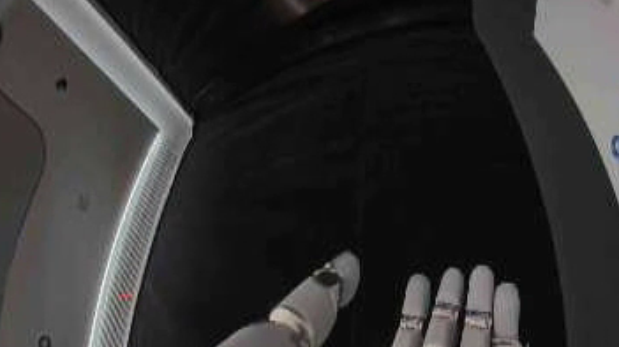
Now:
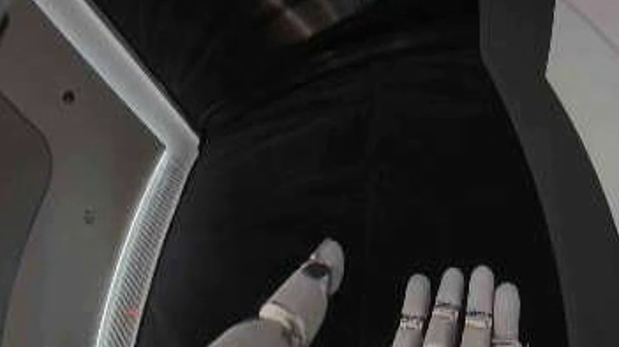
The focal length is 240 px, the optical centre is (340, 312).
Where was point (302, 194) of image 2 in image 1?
[296, 170]
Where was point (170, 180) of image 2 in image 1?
[163, 163]
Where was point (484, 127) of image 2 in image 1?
[479, 103]
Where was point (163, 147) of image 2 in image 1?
[156, 129]
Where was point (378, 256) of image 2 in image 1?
[371, 229]
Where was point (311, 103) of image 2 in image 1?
[305, 80]
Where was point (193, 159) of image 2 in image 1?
[186, 141]
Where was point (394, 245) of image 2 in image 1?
[387, 218]
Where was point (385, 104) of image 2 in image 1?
[379, 80]
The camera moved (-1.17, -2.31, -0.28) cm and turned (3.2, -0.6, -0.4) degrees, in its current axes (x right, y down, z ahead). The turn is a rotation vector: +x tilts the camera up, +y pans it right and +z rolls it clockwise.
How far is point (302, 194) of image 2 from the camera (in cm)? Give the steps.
Same point in image 1: (296, 170)
Lens distortion: too large to triangulate
Depth ≈ 87.0 cm
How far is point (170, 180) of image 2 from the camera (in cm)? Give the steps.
Same point in image 1: (163, 163)
Lens distortion: too large to triangulate
Depth ≈ 125.2 cm
